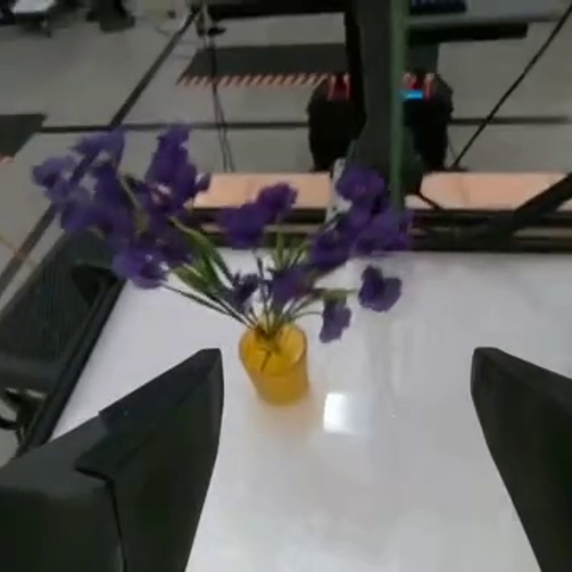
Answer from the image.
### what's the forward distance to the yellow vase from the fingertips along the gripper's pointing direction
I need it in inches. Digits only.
14.7

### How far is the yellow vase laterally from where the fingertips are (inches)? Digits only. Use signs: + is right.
-1.5

